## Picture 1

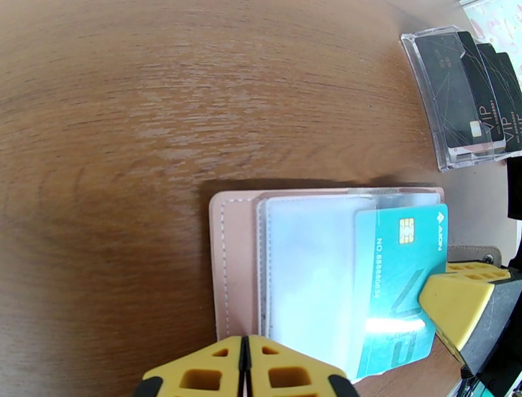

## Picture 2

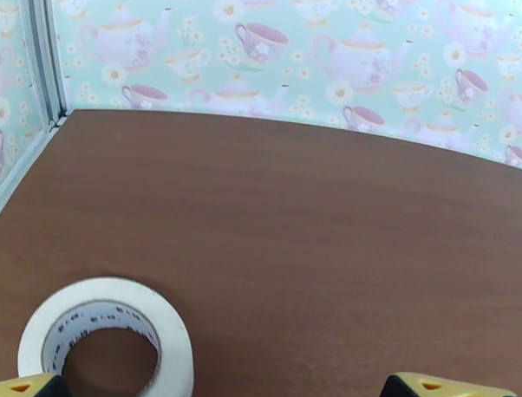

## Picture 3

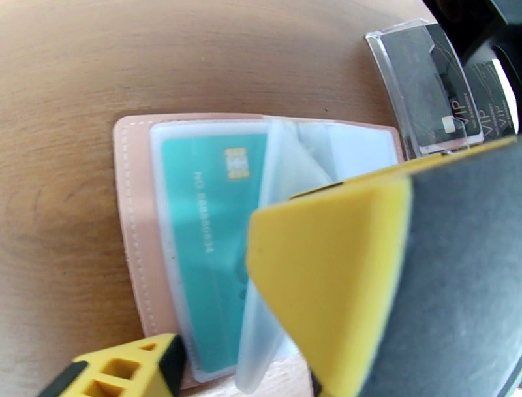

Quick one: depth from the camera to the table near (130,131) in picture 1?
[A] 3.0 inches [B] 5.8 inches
A
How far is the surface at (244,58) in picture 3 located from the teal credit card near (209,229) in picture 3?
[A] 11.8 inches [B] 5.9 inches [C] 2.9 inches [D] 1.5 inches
C
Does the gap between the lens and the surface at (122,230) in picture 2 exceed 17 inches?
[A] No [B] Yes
A
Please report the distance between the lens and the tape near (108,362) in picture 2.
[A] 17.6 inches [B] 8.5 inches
B
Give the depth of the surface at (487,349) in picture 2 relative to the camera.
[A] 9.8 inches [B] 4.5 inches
A
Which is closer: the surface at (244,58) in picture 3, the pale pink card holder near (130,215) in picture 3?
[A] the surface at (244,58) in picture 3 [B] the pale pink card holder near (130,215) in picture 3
B
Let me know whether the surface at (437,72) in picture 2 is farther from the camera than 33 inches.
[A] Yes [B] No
B
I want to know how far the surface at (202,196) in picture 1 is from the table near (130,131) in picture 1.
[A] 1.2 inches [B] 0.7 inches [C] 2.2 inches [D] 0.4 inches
A
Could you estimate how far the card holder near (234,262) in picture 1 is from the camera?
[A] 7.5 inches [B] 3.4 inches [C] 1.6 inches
B
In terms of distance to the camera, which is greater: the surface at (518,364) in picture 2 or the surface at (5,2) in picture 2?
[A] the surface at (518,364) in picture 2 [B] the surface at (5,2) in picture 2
B
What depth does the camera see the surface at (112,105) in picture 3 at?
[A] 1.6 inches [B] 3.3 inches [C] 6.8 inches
B
